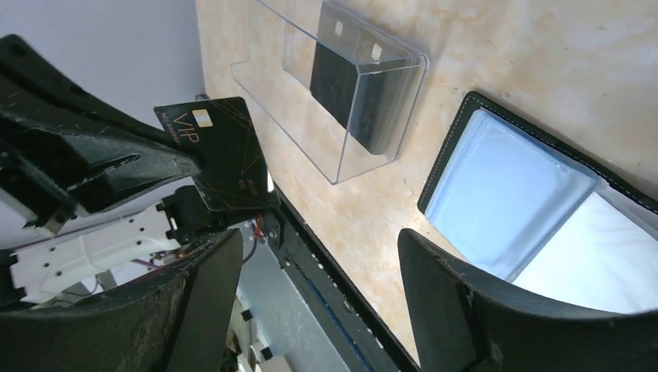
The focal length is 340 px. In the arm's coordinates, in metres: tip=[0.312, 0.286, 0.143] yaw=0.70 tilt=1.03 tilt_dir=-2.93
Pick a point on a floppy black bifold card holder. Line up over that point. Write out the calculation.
Floppy black bifold card holder: pixel (473, 102)
Where the gripper would land: (475, 175)
Offset right in the picture ~ -0.012 m
Offset up in the picture ~ 0.043 m
Picture right, in the arm's axes = (cos(yaw), sin(yaw)) = (cos(0.70), sin(0.70)) = (0.765, 0.644)
Picture up, in the arm's axes = (-sin(yaw), cos(yaw)) = (-0.644, 0.765)
Move = offset right * picture right + offset up * picture up = -0.012 * (0.765, 0.644) + 0.043 * (-0.644, 0.765) = (-0.037, 0.025) m
Goal = tip + move = (0.312, 0.286) + (-0.037, 0.025) = (0.275, 0.311) m
Distance to move = sqrt((-0.037)**2 + 0.025**2) = 0.045 m
Lined up before moving (within 0.02 m)? 0.045 >= 0.02, so no
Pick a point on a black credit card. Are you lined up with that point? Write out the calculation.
Black credit card: pixel (209, 125)
Where the gripper would land: (475, 175)
Offset right in the picture ~ -0.086 m
Offset up in the picture ~ 0.032 m
Picture right, in the arm's axes = (cos(yaw), sin(yaw)) = (cos(0.70), sin(0.70)) = (0.765, 0.644)
Picture up, in the arm's axes = (-sin(yaw), cos(yaw)) = (-0.644, 0.765)
Move = offset right * picture right + offset up * picture up = -0.086 * (0.765, 0.644) + 0.032 * (-0.644, 0.765) = (-0.086, -0.031) m
Goal = tip + move = (0.312, 0.286) + (-0.086, -0.031) = (0.226, 0.255) m
Distance to move = sqrt((-0.086)**2 + (-0.031)**2) = 0.091 m
Lined up (within 0.02 m)? 0.091 >= 0.02, so no
